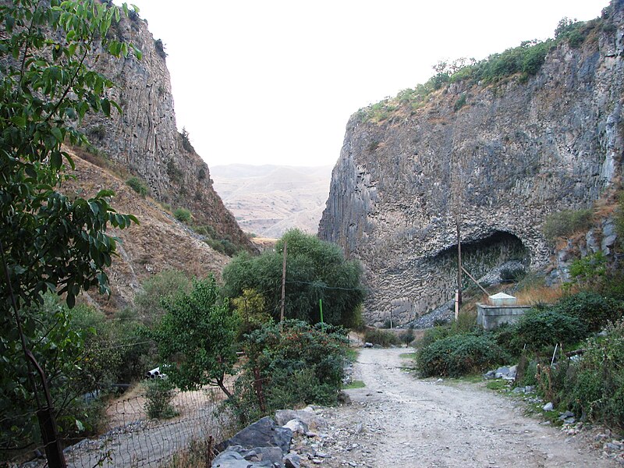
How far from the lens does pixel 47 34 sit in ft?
87.9

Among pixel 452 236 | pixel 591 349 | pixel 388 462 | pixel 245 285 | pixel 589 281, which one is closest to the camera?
pixel 388 462

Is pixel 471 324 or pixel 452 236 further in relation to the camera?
pixel 452 236

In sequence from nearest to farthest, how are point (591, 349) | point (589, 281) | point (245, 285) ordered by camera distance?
point (591, 349)
point (589, 281)
point (245, 285)

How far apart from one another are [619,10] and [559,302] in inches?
913

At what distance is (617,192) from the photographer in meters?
22.7

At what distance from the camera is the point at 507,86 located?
38.3 metres

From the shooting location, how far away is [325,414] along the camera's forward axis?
848 cm

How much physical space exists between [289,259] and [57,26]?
87.3ft

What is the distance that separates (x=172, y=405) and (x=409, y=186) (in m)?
33.4

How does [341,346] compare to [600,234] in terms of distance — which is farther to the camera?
[600,234]

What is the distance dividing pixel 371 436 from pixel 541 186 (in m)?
31.2

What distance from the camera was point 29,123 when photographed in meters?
3.08

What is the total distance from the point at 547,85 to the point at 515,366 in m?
28.4

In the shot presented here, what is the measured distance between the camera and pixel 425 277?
41250 millimetres

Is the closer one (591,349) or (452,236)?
(591,349)

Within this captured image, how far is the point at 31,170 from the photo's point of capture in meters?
3.15

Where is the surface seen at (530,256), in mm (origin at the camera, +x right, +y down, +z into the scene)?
(14633, 1487, 34281)

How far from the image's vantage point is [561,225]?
27859 mm

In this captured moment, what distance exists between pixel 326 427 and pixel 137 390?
12571 mm

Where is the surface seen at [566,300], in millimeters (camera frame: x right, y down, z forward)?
(7387, 1934, 14867)

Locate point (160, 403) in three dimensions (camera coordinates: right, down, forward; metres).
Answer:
(-3.97, 4.43, 13.40)

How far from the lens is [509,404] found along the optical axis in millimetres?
9562
